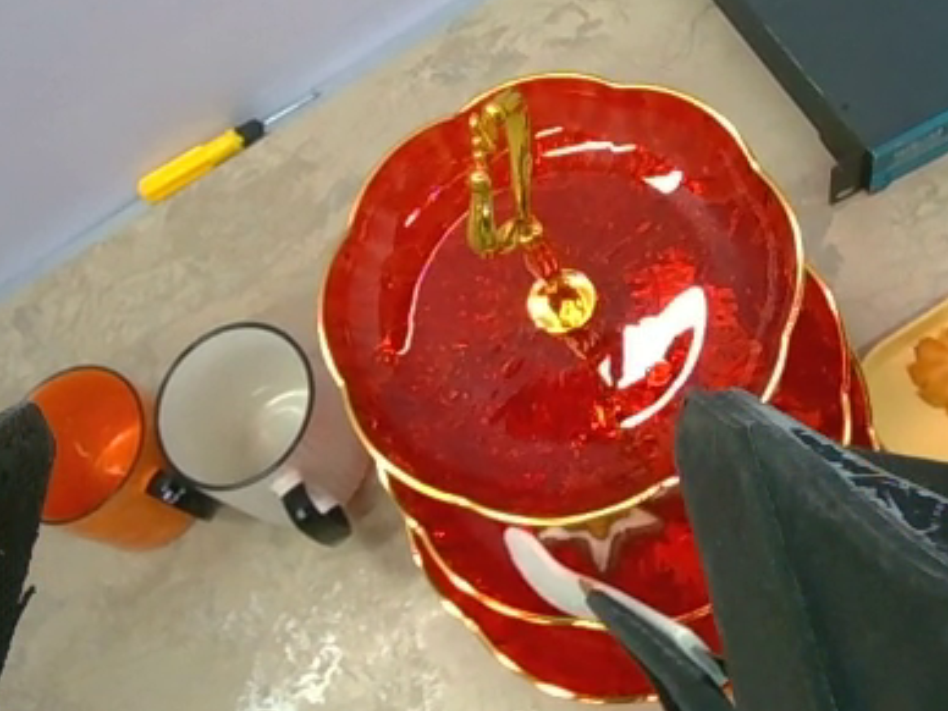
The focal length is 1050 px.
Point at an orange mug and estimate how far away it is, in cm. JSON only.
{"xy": [120, 499], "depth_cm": 54.1}
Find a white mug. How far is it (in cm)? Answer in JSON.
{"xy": [235, 426], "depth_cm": 57.2}
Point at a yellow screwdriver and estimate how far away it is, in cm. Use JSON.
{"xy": [179, 174], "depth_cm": 73.6}
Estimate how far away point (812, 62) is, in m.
0.585
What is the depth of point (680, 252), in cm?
34.4
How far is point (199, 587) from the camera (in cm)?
59.1
